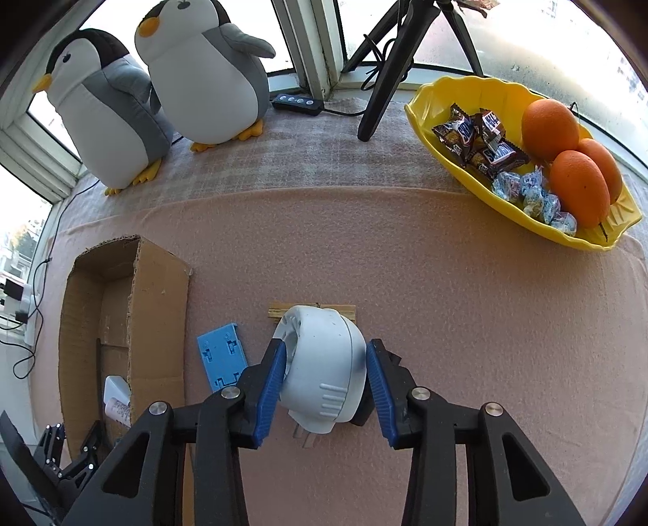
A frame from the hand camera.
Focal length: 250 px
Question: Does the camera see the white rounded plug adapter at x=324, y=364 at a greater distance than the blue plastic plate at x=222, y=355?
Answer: No

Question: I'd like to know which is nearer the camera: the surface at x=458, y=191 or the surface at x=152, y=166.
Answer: The surface at x=458, y=191

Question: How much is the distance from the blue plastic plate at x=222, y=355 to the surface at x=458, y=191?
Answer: 23.9 cm

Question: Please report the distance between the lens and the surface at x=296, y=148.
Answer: 23.3 cm

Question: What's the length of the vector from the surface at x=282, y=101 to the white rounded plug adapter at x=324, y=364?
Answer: 30.4 cm

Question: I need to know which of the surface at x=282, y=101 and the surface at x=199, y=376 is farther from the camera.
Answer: The surface at x=282, y=101

